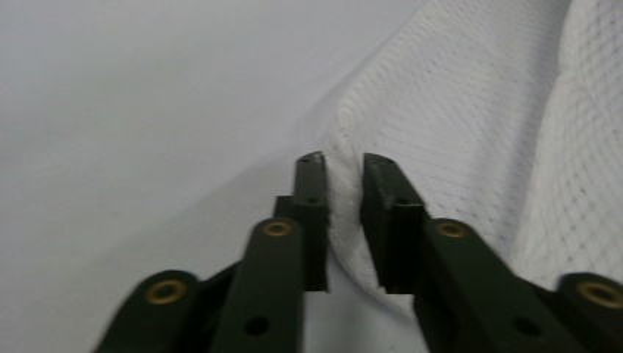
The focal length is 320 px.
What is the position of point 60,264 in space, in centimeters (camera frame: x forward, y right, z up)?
(8.9, -7.1, -2.5)

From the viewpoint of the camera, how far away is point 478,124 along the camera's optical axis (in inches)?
5.65

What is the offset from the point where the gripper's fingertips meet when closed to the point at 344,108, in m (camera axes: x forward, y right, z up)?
(0.007, 0.002, 0.027)

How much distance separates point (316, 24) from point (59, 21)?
103 millimetres

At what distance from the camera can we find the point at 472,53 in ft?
0.55

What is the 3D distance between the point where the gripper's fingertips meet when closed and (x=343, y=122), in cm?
2.2

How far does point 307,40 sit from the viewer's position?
0.467 feet

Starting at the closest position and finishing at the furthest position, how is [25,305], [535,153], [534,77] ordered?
[25,305] < [535,153] < [534,77]

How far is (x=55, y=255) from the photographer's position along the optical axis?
0.09m

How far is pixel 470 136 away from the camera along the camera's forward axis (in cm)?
13.8

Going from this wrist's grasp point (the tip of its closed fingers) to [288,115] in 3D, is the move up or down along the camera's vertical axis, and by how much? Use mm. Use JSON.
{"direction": "up", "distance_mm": 26}

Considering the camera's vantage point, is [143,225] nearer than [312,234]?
No

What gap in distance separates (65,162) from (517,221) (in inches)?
6.16

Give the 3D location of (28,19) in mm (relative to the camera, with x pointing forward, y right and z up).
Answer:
(118, -105, 58)

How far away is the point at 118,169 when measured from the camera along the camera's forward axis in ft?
0.34

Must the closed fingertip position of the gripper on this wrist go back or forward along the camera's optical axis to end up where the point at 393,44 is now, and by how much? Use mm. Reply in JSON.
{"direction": "forward", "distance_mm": 39}

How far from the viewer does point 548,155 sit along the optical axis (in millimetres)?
143

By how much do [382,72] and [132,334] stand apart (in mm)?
125

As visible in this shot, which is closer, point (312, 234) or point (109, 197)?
point (312, 234)

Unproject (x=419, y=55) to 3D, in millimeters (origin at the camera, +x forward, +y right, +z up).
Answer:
(153, 52, 58)

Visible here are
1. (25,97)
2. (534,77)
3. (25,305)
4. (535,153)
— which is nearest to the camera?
(25,305)

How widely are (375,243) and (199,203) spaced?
0.06 meters

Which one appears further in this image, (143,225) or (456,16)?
(456,16)

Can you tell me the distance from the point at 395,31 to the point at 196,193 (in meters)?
0.12

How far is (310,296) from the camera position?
100 mm

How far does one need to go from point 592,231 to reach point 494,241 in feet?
0.16

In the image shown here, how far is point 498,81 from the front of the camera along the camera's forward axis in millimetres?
164
